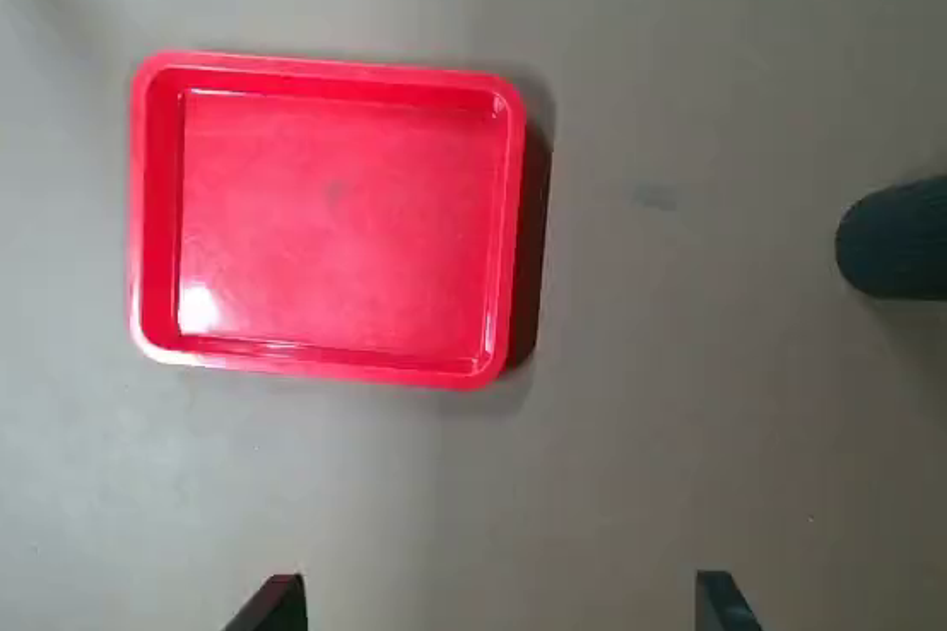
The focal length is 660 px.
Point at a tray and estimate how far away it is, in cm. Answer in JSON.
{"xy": [325, 206], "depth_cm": 58.3}
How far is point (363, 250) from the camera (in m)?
0.586
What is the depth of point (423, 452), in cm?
60.5
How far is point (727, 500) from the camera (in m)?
0.602
